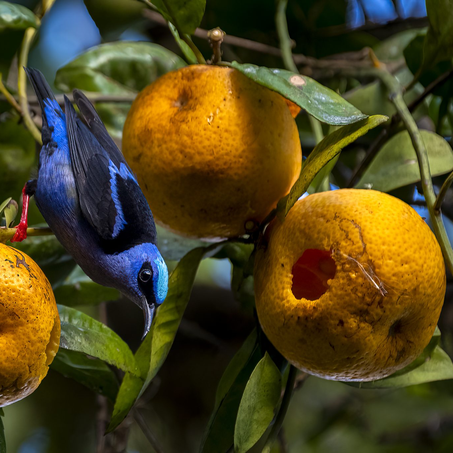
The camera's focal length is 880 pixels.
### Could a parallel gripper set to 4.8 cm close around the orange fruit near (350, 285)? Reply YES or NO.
NO

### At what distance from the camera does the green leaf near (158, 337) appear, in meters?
0.317 m, roughly.

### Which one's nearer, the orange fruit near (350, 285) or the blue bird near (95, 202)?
Looks like the orange fruit.

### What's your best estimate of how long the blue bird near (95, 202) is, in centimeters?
Estimated 11.4 cm.

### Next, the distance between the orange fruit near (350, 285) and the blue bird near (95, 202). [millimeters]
Around 116 mm, point to point.

